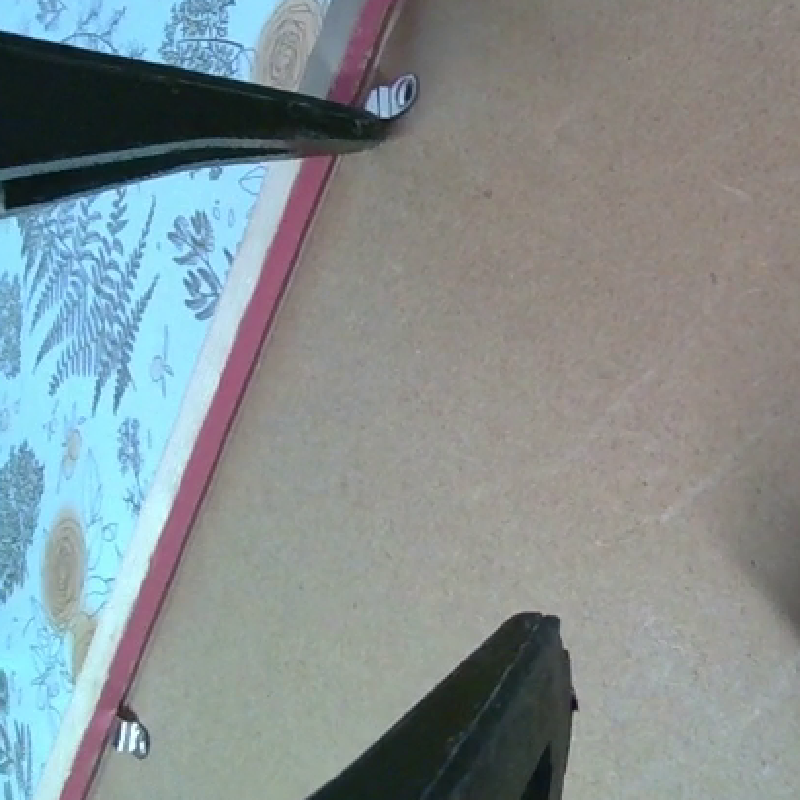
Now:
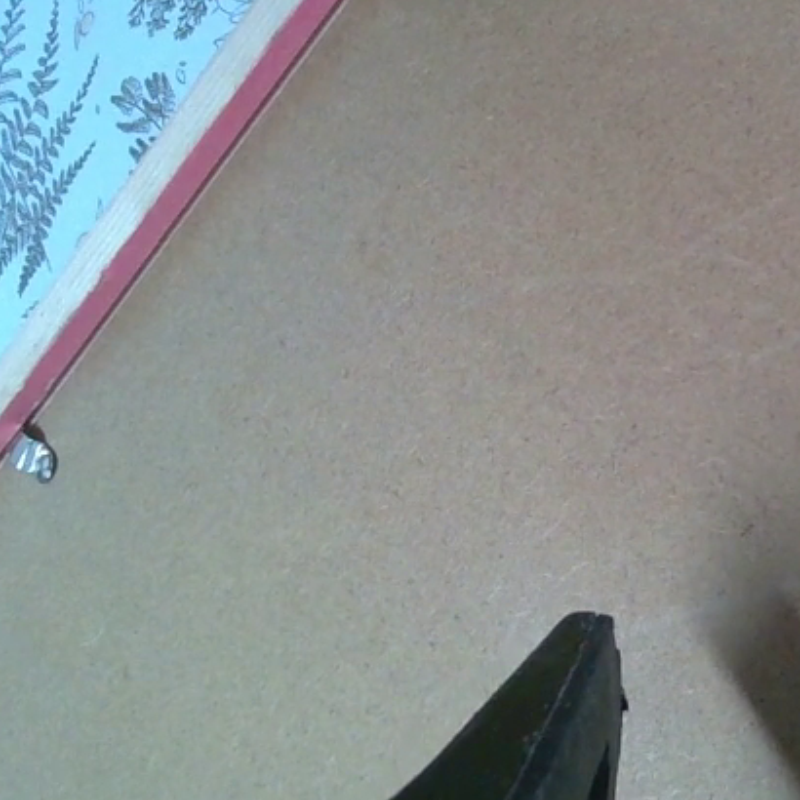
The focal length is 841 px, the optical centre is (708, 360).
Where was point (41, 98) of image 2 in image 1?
[117, 237]
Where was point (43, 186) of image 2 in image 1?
[124, 315]
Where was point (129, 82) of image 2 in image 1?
[179, 220]
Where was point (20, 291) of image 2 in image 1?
[114, 410]
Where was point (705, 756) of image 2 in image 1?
out of view
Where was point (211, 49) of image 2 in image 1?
[237, 188]
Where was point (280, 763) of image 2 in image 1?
out of view
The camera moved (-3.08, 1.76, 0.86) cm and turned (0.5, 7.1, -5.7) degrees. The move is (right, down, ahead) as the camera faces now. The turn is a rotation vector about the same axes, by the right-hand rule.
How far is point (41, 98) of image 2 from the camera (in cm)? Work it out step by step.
Same point in image 1: (117, 237)
Lens distortion: too large to triangulate
Depth ≈ 25.2 cm
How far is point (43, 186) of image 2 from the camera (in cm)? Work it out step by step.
Same point in image 1: (124, 315)
Lens distortion: too large to triangulate
Depth ≈ 24.2 cm
